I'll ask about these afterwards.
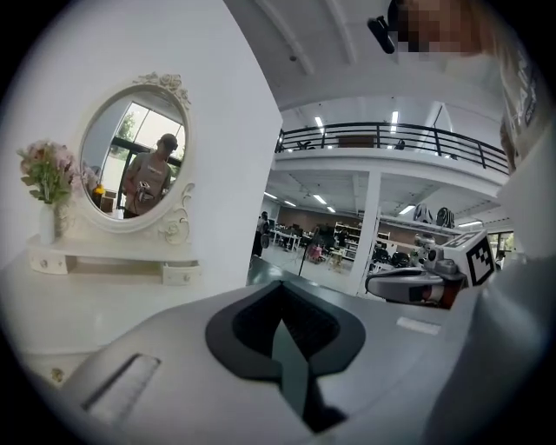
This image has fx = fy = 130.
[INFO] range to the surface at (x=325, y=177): 323.0 cm
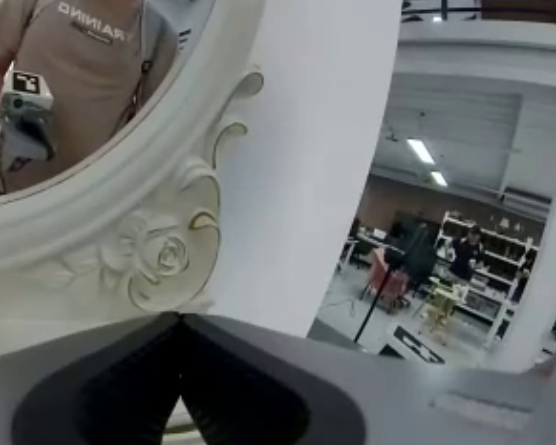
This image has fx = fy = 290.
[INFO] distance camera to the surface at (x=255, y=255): 47.7 cm
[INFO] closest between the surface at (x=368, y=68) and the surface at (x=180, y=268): the surface at (x=180, y=268)
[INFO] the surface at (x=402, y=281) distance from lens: 459.0 cm
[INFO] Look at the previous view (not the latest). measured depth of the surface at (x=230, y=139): 68.1 cm
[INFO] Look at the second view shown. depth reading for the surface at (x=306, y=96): 44.6 cm
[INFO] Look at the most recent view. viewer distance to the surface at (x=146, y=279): 28.1 cm
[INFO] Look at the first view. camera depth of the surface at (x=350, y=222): 440.5 cm
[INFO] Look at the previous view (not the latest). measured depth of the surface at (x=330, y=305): 6.1 cm
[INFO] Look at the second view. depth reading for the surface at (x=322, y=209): 63.4 cm
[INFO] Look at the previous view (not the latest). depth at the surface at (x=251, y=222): 100.6 cm
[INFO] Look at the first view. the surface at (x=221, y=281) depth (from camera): 82.3 cm
